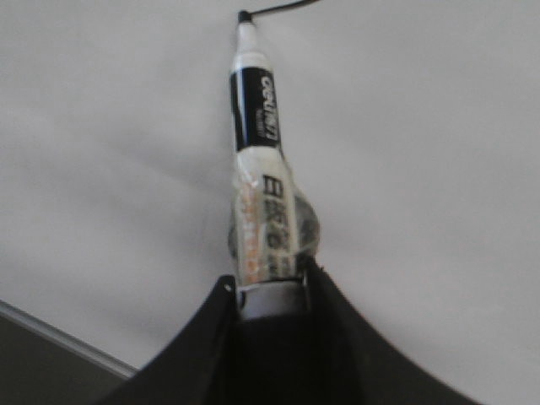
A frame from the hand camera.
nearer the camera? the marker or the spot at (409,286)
the marker
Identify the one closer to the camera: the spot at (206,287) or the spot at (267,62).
the spot at (267,62)
